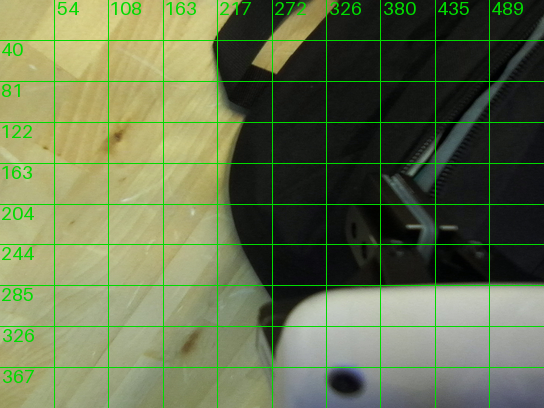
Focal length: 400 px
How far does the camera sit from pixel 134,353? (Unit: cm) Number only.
28.2

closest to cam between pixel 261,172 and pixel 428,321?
pixel 428,321

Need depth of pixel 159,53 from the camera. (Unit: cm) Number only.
21.4

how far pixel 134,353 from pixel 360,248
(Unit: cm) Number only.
20.8

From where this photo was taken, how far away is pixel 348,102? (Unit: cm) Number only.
25.4

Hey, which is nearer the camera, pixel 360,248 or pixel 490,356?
pixel 490,356

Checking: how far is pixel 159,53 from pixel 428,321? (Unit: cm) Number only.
19.3

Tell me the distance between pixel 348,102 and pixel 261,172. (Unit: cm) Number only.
7.0

